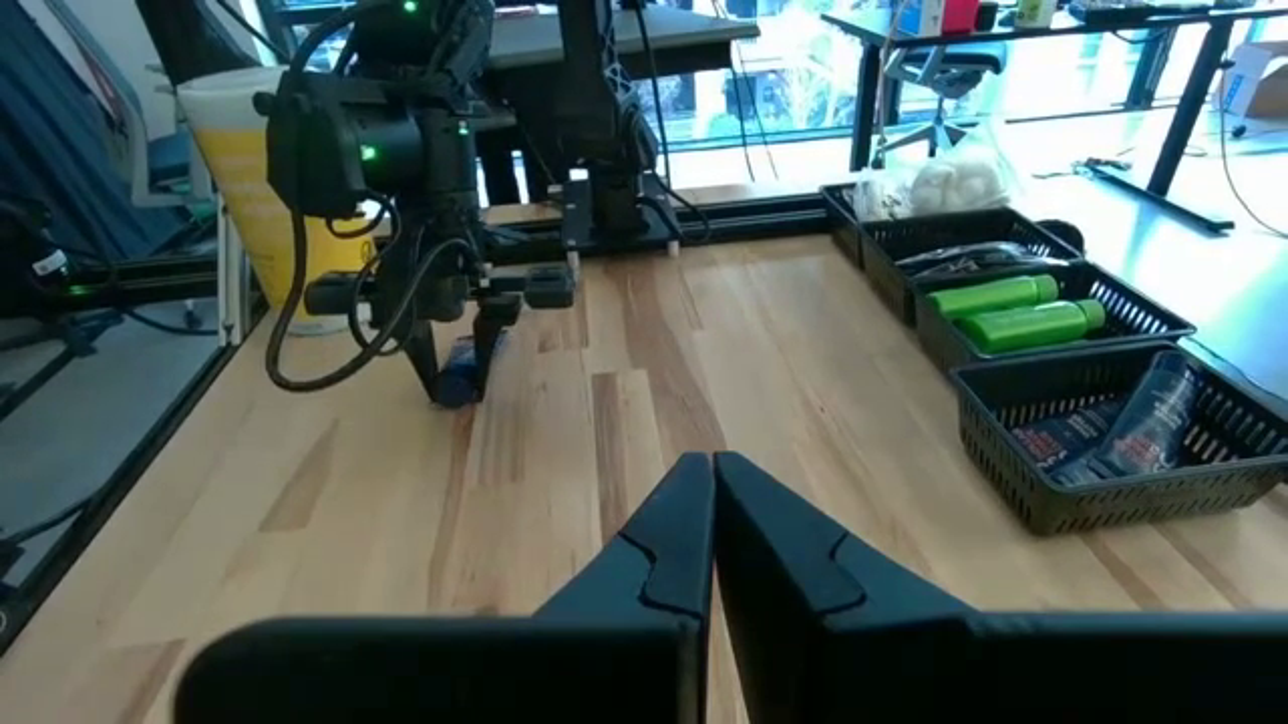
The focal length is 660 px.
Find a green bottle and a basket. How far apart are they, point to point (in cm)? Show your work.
Green bottle: pixel (1009, 330), depth: about 45.7 cm
Basket: pixel (1031, 389), depth: about 42.2 cm
Offset across the image: about 4.0 cm
Depth offset = 45.7 - 42.2 = 3.5 cm
Distance = sqrt(offset across the image^2 + depth offset^2) = sqrt(4.0^2 + 3.5^2) = 5.3 cm
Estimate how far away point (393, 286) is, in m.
0.40
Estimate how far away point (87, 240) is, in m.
2.13
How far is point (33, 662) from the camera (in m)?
0.33
